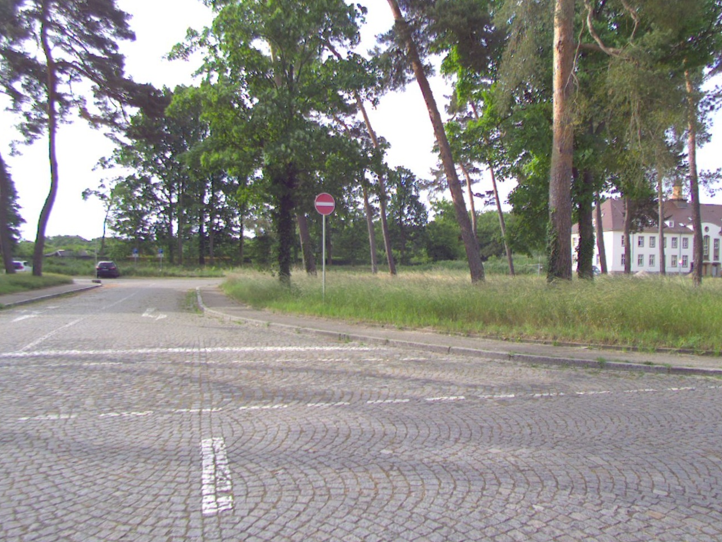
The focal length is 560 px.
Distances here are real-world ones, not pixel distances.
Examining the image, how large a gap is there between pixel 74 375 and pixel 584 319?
9266 millimetres

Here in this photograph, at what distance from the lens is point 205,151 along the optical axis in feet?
56.6

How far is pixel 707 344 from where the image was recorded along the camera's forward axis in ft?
33.2

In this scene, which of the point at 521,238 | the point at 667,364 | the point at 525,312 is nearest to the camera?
the point at 667,364

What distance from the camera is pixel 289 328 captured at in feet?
44.2

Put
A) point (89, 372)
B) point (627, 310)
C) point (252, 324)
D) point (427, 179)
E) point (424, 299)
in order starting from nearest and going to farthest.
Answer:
1. point (89, 372)
2. point (627, 310)
3. point (424, 299)
4. point (252, 324)
5. point (427, 179)

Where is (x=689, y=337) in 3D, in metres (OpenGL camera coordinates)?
(6.04, -1.17, -10.36)

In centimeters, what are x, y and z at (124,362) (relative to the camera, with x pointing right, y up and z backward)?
(-356, -132, -843)

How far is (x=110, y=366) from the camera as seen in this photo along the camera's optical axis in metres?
8.07

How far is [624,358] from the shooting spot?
369 inches

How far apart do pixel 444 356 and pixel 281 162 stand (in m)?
10.9

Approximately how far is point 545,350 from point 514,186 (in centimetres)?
1509

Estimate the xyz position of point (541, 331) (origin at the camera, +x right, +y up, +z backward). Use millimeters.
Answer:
(3612, -1168, -11245)

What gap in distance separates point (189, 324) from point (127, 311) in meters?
4.20

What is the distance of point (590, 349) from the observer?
1047cm

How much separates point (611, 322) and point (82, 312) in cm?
1405

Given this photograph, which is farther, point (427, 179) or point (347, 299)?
point (427, 179)

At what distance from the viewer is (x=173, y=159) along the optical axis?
66.9ft

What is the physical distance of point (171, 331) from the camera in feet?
40.5

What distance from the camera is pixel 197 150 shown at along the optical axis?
797 inches

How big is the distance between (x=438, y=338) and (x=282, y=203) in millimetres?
10914

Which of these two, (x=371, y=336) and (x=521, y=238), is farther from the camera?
(x=521, y=238)

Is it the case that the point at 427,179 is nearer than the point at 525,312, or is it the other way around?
the point at 525,312
